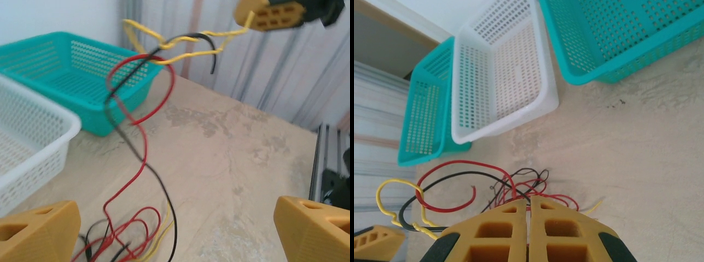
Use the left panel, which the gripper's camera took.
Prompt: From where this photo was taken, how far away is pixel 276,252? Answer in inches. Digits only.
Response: 12.8

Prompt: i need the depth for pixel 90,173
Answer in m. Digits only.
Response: 0.385

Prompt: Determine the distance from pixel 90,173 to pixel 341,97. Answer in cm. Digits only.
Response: 65.6

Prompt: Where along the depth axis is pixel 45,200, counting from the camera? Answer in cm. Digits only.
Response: 33.7

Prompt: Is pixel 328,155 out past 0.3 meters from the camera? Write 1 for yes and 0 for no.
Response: 1

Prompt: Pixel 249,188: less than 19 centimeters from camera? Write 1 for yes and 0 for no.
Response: 0

